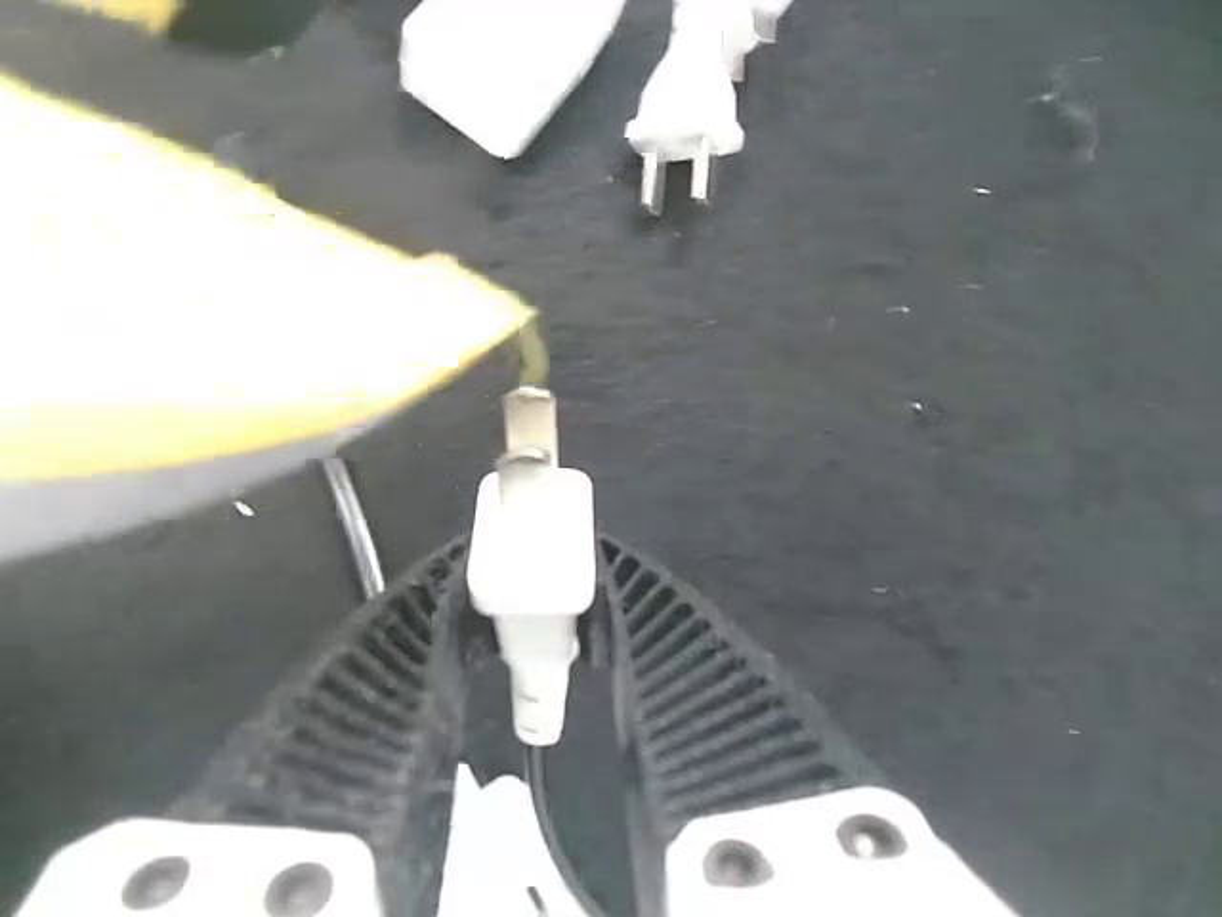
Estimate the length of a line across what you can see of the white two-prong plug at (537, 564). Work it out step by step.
Actual span ≈ 1.7 cm
Opposite edges: (468, 555), (596, 573)
Span in pixels = √((596 − 468)² + (573 − 555)²) = 129 px
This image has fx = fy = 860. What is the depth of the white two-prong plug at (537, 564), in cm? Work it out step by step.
Depth = focal length × actual span ÷ span in pixels = 860 × 1.7 ÷ 129 = 11.3 cm
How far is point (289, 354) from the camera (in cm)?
6.1
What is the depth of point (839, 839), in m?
0.075
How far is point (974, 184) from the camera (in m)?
0.223
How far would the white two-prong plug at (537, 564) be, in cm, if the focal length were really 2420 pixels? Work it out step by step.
Depth = focal length × actual span ÷ span in pixels = 2420 × 1.7 ÷ 129 = 31.9 cm
